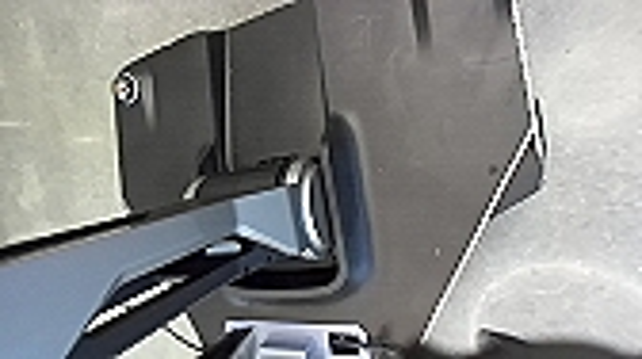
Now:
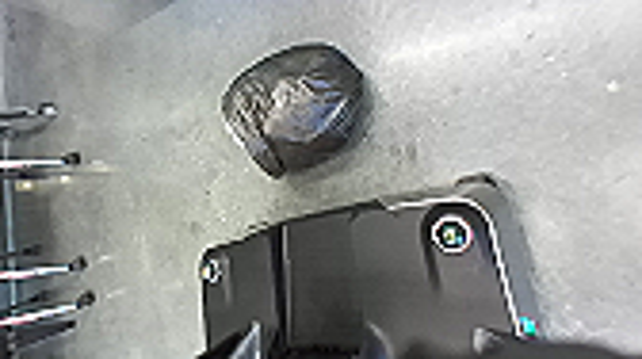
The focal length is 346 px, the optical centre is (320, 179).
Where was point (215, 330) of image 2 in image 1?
[134, 165]
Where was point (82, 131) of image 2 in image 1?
out of view
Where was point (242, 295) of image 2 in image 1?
[169, 115]
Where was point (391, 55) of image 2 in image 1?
out of view
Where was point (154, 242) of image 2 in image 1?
[64, 117]
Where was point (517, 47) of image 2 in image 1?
out of view
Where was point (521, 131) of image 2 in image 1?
out of view
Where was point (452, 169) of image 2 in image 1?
out of view
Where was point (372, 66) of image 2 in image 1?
out of view
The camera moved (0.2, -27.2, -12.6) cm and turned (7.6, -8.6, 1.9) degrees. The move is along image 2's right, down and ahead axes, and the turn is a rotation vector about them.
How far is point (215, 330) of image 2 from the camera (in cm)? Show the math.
Match in image 1: (134, 165)
Lens distortion: small
With the camera's turn undone = (134, 165) rotated by (-7.6, 8.6, -1.9) degrees = (196, 215)
Disparity in y = 215 - 330 = -115 px
Pixels from centre = 215 - 179 = 36 px
Depth = (focal length · move down - pixels from centre · move ahead) / disparity = (346 · (-27.2) - 36 · (-12.6)) / (-115) = (-9411.2 - (-453.6)) / (-115) = -8957.6 / (-115) = 77.9 cm
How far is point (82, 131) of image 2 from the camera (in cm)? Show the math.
Match in image 1: out of view, so can't triangulate
Depth ≈ 165.3 cm
